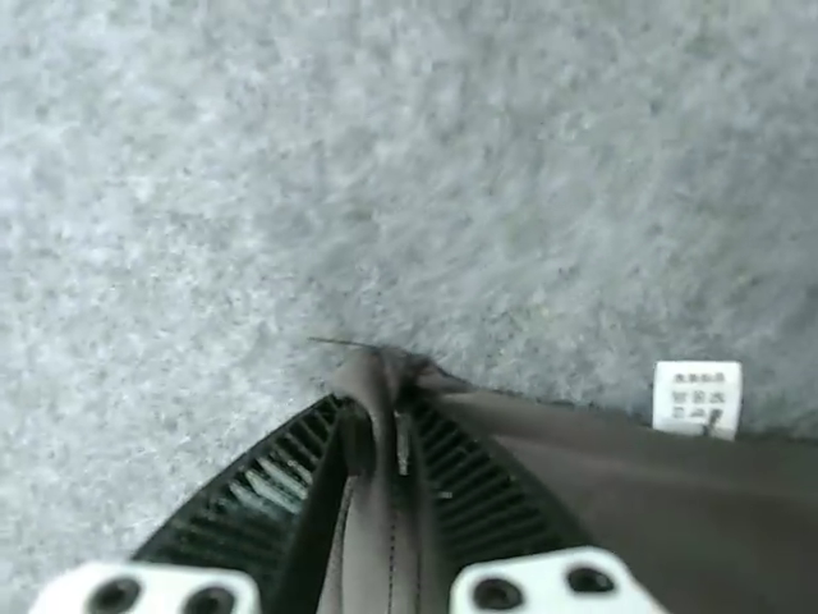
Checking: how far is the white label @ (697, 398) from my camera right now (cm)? Roughly 11.5 cm from the viewpoint.
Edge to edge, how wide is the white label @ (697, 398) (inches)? roughly 0.7 in
